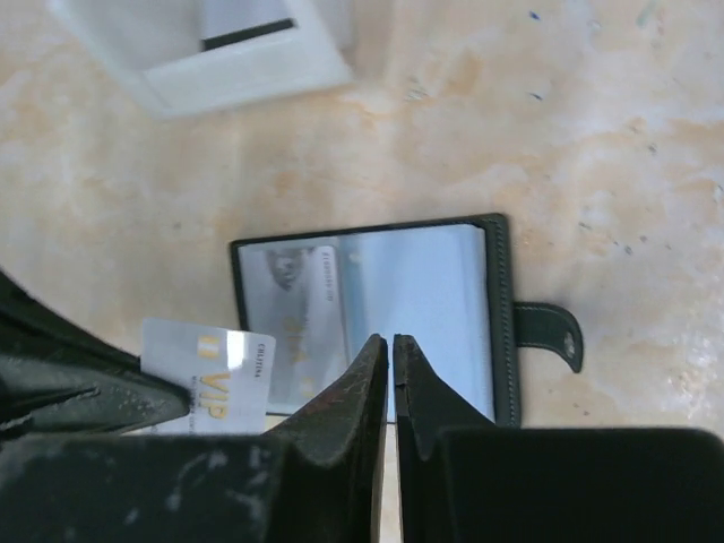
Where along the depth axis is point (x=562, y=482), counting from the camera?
3.1 centimetres
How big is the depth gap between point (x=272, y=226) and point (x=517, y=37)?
7.2 centimetres
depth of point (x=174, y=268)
32.1 centimetres
